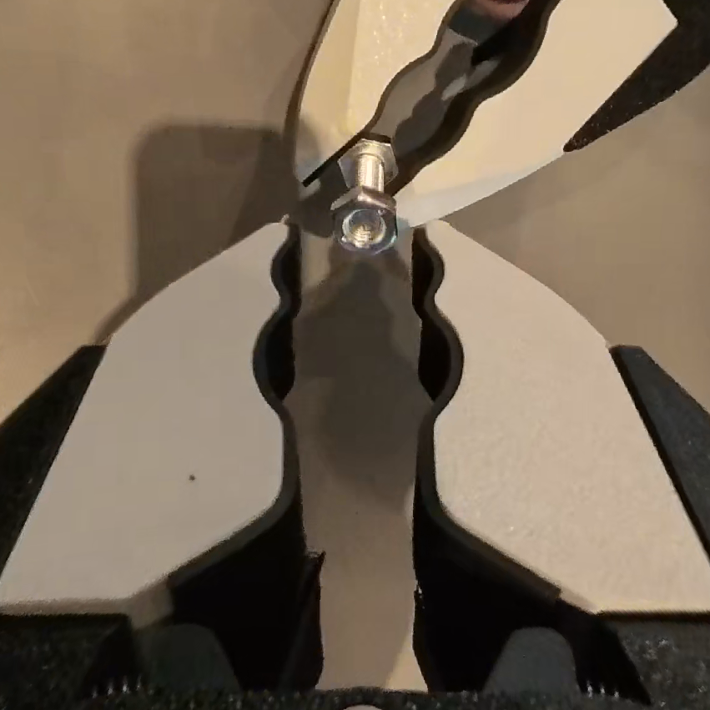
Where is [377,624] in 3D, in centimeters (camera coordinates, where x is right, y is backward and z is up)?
(0.7, -22.6, -8.5)

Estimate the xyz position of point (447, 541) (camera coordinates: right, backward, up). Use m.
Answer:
(0.010, -0.071, -0.019)

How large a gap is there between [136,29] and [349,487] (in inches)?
6.04

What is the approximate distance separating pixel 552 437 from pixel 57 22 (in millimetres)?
176

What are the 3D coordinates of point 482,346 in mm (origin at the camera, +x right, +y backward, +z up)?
(18, -93, 2)

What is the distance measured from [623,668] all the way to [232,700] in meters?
0.034

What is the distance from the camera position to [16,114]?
0.174 meters

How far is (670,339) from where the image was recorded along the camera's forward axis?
11.30 inches

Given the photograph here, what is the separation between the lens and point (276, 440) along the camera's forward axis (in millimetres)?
80

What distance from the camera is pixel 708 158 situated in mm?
299

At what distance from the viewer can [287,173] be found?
20.8cm

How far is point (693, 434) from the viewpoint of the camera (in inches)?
3.16

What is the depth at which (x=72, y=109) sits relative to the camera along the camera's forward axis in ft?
0.591

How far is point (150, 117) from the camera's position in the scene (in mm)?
190

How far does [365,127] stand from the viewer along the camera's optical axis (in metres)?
0.151
